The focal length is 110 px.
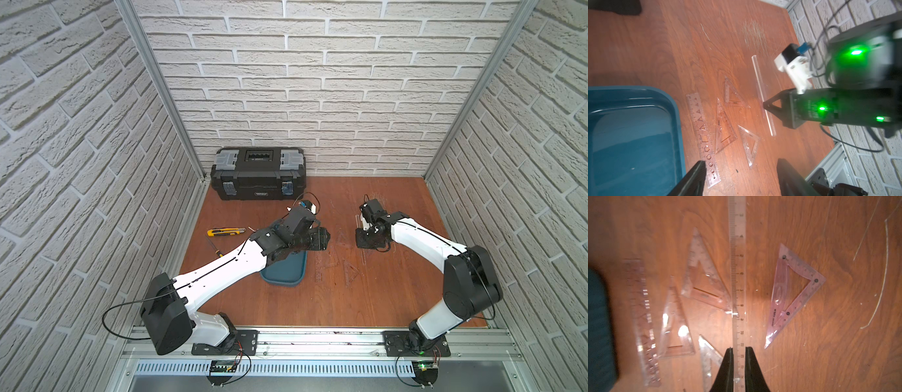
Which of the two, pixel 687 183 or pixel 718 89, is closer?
pixel 687 183

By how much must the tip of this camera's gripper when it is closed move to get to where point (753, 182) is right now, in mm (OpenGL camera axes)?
(29, -162, -202)

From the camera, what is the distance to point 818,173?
413 millimetres

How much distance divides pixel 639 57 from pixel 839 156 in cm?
81.4

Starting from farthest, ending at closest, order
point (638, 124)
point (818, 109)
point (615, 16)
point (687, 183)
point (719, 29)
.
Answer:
1. point (719, 29)
2. point (615, 16)
3. point (638, 124)
4. point (818, 109)
5. point (687, 183)

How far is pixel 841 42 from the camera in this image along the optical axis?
0.452 feet

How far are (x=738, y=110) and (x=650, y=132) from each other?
0.665 feet

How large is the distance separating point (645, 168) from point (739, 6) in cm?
53.3

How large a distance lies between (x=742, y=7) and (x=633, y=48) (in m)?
0.384

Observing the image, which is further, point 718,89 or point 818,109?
point 718,89

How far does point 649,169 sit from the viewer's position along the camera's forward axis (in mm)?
206

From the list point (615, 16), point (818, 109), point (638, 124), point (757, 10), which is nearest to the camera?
point (818, 109)

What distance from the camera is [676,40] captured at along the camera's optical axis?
0.288 meters

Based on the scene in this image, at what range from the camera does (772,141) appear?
35.3 centimetres

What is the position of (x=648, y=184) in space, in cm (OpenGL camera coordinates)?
(-17.5, -14.7, -20.1)

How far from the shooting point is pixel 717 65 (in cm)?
32.3

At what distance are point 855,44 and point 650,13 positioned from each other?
0.415 metres

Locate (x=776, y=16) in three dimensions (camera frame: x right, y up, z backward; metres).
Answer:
(0.165, 0.380, -0.538)

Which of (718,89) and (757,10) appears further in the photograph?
(757,10)

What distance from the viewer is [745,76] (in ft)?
1.184

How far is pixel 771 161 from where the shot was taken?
33.6 cm

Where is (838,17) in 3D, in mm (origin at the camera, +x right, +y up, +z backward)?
(428, 342, -490)

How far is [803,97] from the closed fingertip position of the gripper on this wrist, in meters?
0.172

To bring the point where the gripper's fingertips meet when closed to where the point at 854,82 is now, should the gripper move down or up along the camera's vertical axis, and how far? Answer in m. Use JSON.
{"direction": "up", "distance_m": 0.071}

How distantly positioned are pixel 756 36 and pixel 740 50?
0.112 metres

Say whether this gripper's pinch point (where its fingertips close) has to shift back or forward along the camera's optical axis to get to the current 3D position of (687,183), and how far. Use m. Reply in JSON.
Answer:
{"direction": "back", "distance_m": 0.029}

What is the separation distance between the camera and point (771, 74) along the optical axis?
41.6 centimetres
